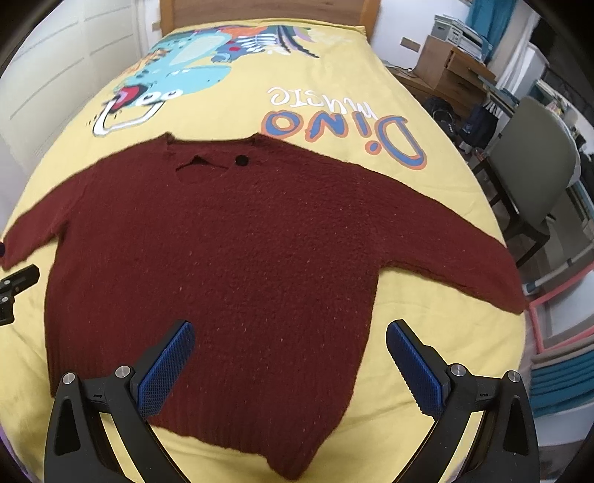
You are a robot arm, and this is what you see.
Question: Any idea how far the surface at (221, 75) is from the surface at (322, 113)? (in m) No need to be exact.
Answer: roughly 0.40 metres

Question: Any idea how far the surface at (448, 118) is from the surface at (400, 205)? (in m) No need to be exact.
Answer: roughly 1.57 metres

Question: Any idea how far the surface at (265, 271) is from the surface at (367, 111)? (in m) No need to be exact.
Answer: roughly 0.50 metres

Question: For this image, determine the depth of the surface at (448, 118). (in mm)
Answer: roughly 1171 millimetres

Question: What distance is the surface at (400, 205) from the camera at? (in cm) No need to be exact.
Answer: roughly 32 centimetres

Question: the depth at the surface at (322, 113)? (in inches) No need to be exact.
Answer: roughly 17 inches

